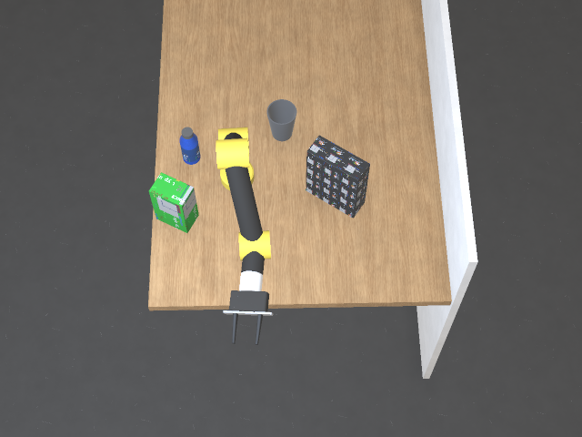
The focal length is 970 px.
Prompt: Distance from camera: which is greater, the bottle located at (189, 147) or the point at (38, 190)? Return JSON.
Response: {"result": "point at (38, 190)"}

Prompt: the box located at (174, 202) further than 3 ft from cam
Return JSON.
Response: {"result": true}

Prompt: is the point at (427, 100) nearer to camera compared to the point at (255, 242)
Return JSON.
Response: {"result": false}

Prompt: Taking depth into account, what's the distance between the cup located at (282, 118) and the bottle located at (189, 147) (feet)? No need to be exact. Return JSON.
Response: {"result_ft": 1}

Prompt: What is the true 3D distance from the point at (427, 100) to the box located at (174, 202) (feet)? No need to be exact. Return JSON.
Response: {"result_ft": 3}

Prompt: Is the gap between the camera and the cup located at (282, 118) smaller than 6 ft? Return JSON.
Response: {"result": false}

